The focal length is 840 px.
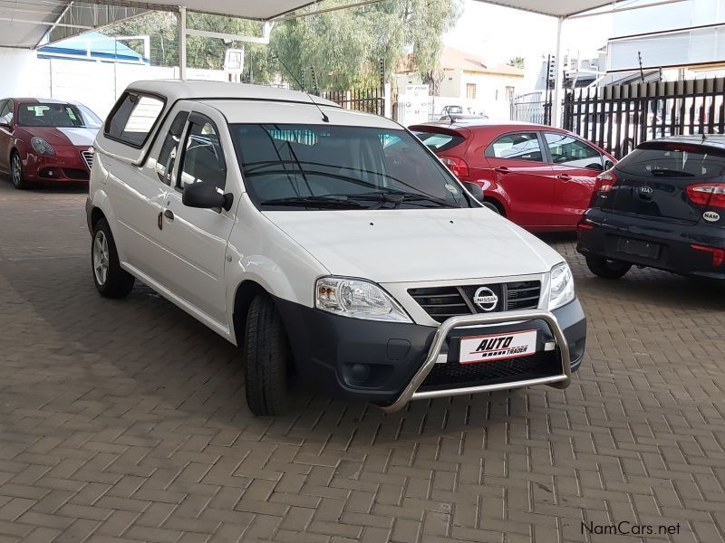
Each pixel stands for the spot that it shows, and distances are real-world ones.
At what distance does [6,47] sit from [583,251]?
91.4 ft

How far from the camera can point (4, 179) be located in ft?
58.0

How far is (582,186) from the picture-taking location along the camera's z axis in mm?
10500

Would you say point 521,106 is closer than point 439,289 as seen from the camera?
No

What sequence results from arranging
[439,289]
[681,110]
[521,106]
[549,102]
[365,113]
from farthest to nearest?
[521,106]
[549,102]
[681,110]
[365,113]
[439,289]

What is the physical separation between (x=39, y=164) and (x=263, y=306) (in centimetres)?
1199

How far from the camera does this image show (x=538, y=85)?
51.6 metres

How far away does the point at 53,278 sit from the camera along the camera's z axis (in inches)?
315

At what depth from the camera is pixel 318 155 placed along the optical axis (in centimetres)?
532

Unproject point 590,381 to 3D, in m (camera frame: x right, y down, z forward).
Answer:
(1.46, 0.71, 5.39)

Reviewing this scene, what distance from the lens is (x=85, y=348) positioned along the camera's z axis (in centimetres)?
579

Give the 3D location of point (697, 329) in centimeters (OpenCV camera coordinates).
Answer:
(269, 47, 673)

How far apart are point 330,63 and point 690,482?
1684 inches

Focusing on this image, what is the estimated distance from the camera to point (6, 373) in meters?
5.24

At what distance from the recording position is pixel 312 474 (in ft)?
12.9

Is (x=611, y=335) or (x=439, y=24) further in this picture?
(x=439, y=24)

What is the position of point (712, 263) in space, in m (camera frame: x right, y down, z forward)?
(2.94, -0.06, 7.03)

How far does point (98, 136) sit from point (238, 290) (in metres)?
3.35

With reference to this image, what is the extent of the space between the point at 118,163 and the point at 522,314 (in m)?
3.84

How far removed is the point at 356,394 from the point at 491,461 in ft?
2.48

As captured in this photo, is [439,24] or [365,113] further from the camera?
[439,24]

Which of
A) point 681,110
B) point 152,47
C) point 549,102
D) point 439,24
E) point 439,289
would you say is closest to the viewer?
point 439,289

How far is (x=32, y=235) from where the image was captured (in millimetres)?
10516
